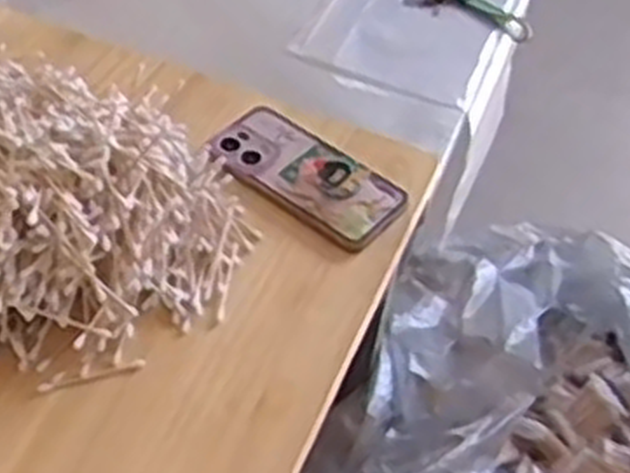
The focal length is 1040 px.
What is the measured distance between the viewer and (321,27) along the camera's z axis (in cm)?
108.7

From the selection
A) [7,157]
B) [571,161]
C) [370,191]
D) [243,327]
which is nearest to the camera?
[7,157]

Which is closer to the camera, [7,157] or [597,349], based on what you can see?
[7,157]

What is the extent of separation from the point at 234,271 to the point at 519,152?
3.733ft

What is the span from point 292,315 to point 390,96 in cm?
35.0

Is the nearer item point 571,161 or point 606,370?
point 606,370

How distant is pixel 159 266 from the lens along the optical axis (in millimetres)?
730

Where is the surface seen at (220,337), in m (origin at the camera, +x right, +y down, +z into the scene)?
(-0.066, 0.071, 0.737)

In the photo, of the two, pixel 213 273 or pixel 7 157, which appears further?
pixel 213 273

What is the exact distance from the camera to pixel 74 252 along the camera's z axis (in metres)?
0.690

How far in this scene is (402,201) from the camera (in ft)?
2.744

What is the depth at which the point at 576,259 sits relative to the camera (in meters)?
1.277

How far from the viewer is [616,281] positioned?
1.260m

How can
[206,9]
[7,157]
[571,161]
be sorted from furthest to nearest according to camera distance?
[571,161] → [206,9] → [7,157]

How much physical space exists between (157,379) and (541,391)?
26.13 inches

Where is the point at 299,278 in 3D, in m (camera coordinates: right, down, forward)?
(-0.012, 0.031, 0.777)

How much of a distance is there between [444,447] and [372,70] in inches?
15.78

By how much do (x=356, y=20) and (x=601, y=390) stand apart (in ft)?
1.800

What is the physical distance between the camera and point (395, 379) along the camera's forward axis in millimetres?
1156

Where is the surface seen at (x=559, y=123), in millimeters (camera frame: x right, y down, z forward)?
(417, -194, 1766)

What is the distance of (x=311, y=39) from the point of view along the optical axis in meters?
1.079

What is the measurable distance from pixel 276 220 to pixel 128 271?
0.146m

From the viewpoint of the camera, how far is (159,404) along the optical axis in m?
0.697
